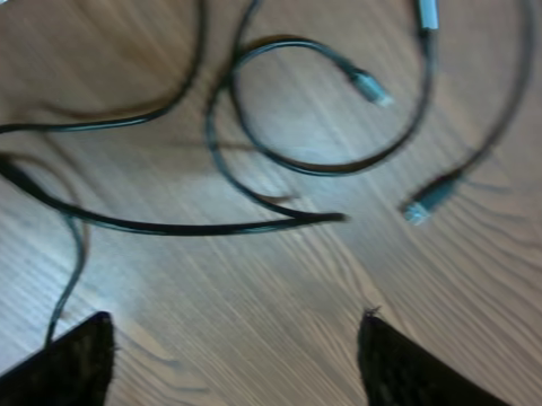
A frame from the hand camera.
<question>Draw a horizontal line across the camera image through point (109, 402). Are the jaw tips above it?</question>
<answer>Yes</answer>
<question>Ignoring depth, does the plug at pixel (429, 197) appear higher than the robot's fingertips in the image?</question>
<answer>Yes</answer>
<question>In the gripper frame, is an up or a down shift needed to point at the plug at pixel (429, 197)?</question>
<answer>down</answer>
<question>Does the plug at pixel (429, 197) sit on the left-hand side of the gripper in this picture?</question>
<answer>No</answer>
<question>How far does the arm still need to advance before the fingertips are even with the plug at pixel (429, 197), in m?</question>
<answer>0.166</answer>
